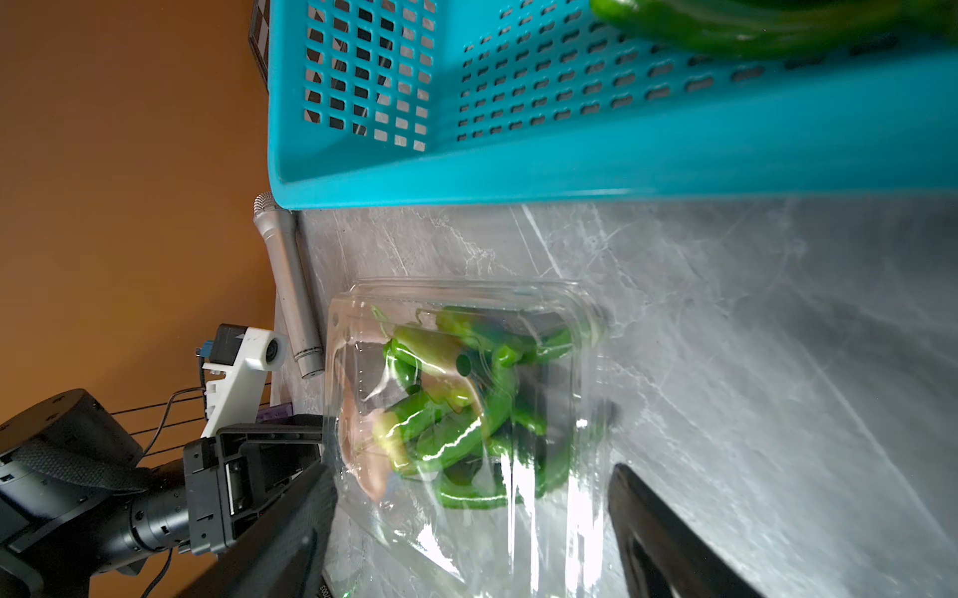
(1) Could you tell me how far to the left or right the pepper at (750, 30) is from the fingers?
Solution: Right by 9.4 cm
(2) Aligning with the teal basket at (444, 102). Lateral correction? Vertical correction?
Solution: Left by 2.0 cm and up by 9.4 cm
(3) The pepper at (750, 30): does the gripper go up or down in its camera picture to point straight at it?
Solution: Up
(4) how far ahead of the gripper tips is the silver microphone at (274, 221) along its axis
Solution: Around 35.2 cm
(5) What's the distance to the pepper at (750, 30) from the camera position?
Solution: Around 11.3 cm
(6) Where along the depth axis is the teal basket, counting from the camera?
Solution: Around 23.6 cm
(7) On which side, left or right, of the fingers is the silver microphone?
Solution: Left
